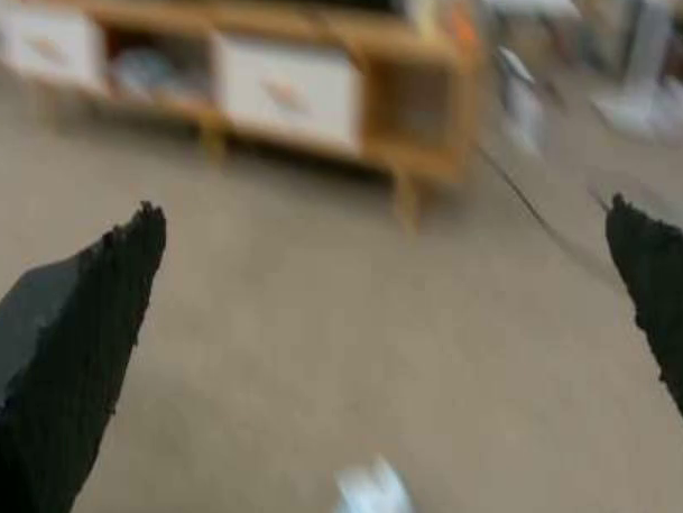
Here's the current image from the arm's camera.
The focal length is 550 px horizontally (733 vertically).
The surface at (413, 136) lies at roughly 1.61 m from the camera.
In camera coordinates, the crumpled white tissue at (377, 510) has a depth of 0.79 m.
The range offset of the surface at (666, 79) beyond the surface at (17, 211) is 1.36 m.
